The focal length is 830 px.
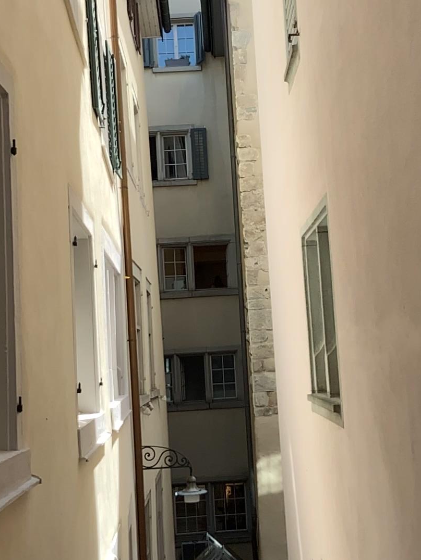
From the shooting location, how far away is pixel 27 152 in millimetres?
3974

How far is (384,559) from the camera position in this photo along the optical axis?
403cm

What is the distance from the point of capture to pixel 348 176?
4.46 meters

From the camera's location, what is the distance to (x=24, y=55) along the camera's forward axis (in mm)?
3918

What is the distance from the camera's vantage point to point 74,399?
16.2ft

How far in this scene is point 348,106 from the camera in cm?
430

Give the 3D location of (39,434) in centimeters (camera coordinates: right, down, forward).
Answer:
(-82, 74, 405)

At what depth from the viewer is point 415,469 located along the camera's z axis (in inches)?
133

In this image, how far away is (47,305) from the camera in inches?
174

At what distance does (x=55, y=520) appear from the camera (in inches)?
163
